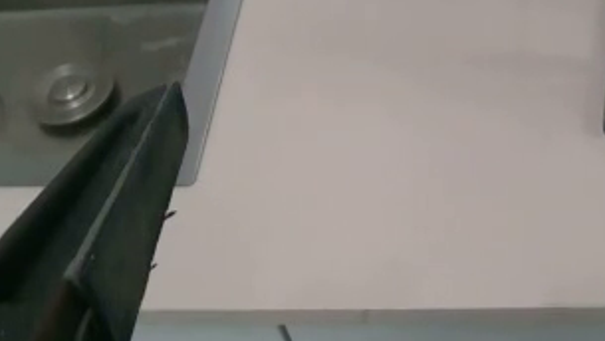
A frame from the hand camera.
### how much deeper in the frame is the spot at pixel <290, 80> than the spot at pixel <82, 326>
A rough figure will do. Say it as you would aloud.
twenty-nine centimetres

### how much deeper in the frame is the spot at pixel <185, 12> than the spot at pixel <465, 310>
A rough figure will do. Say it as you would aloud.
thirty-seven centimetres

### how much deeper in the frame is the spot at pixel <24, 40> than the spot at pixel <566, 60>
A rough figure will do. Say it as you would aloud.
thirty-two centimetres

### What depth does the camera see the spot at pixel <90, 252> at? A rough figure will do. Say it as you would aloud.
nine centimetres

